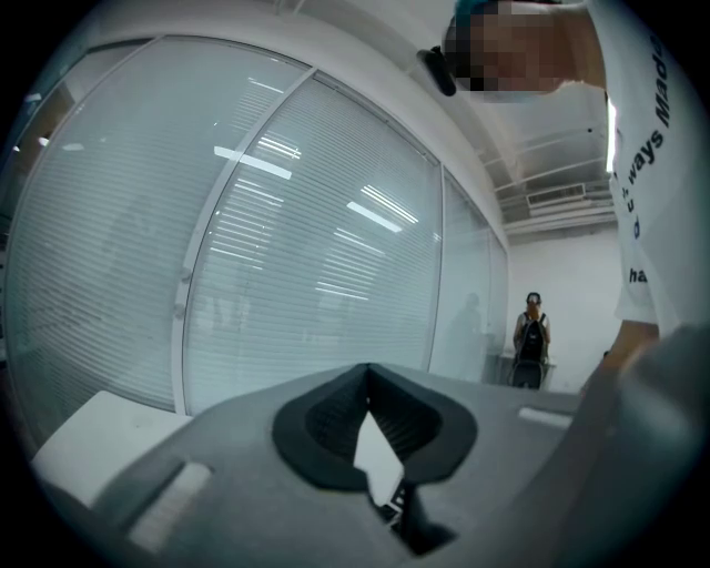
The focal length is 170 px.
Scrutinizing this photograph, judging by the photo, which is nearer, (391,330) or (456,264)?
(391,330)

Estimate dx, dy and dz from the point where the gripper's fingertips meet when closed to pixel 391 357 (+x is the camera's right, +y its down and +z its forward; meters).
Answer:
(0.196, 0.393, 0.827)

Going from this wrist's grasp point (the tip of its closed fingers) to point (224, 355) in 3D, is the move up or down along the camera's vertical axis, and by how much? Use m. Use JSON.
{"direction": "down", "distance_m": 0.223}

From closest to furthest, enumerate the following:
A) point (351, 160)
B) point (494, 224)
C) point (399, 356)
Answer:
point (351, 160), point (399, 356), point (494, 224)

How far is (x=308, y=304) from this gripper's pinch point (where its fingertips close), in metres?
0.627

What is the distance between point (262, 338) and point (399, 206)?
1.066 metres

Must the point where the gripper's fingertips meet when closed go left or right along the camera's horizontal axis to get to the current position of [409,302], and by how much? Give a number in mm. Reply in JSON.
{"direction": "right", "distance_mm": 331}

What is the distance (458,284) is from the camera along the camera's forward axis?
138.4 centimetres

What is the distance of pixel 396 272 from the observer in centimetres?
97.9

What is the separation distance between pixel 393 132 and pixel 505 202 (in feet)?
10.574

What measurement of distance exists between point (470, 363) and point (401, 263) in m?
1.551

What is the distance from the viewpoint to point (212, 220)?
0.496 metres

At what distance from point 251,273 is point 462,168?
98.33 inches

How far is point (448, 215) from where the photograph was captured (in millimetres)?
1361

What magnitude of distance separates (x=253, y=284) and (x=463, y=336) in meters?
1.742

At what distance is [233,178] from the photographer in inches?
20.83

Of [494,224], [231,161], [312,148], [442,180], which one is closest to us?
[231,161]

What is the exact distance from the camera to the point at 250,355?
0.561 meters

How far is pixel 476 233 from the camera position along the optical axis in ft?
5.687

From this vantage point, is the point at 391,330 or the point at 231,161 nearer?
the point at 231,161

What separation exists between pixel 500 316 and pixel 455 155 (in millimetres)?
2528

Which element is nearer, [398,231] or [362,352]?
[362,352]

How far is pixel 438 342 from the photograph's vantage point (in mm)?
1183

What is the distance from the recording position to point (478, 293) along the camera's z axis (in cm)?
166.6

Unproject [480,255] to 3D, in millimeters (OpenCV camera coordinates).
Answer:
(1520, -335, 1764)

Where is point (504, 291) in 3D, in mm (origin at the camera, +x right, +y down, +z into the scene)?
(2614, 146, 2404)

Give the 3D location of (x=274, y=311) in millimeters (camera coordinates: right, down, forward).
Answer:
(-326, 112, 622)
